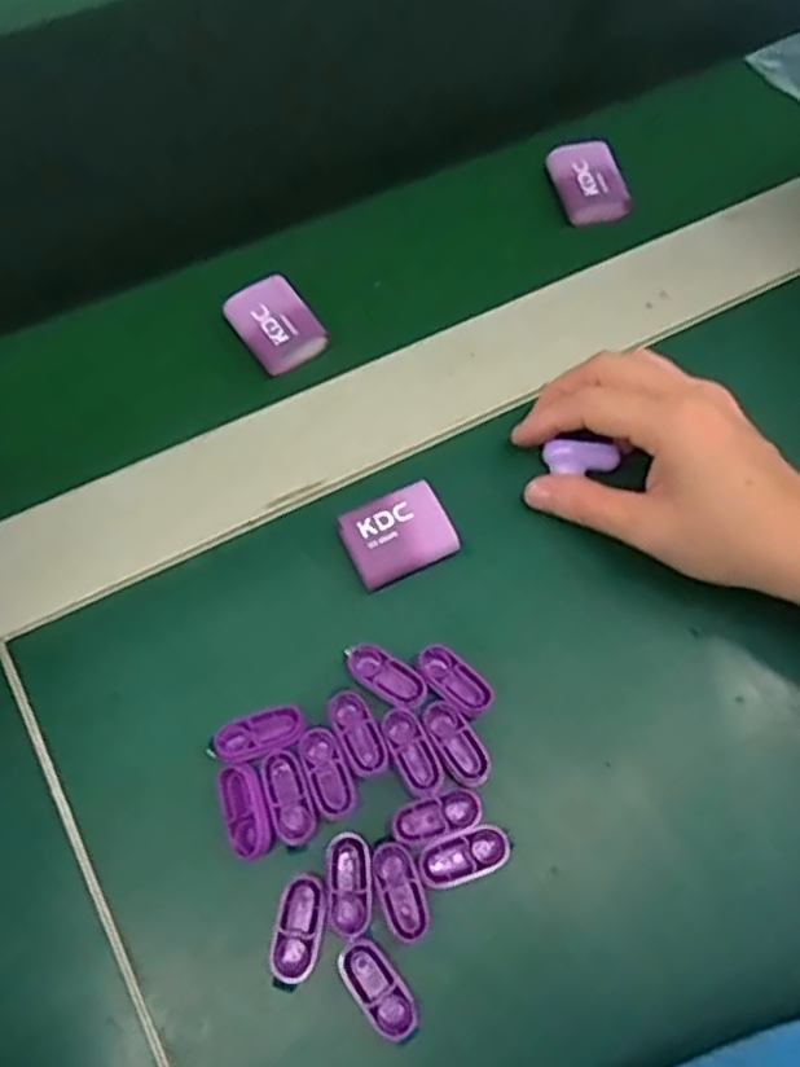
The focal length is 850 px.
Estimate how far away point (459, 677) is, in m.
0.34
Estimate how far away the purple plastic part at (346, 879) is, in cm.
30.6
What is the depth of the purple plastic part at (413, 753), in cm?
32.6
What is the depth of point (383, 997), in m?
0.29
